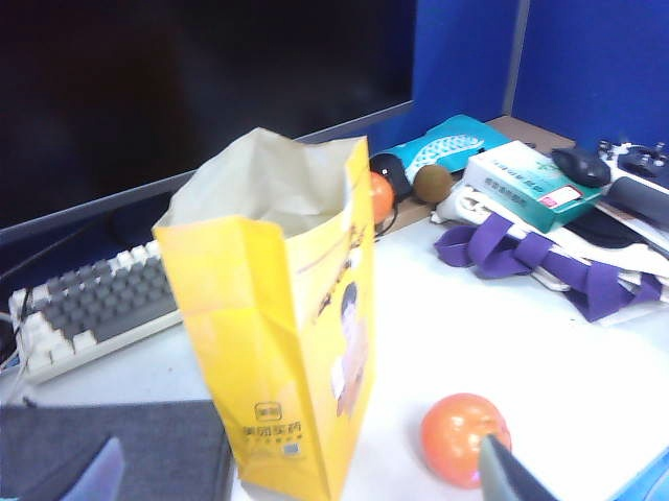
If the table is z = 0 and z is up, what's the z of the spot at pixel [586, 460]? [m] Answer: It's 0.000 m up.
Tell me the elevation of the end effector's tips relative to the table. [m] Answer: The tips are 0.347 m up.
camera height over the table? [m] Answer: It's 0.436 m up.
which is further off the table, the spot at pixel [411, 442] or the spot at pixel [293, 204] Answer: The spot at pixel [293, 204] is higher.
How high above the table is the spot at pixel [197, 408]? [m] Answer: Its height is 0.025 m.
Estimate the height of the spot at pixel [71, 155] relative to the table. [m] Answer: Its height is 0.234 m.
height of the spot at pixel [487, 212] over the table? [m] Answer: It's 0.064 m up.
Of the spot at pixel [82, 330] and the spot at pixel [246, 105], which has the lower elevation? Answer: The spot at pixel [82, 330] is lower.
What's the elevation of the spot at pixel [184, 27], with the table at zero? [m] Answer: Its height is 0.325 m.
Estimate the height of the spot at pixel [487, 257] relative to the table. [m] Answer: It's 0.036 m up.
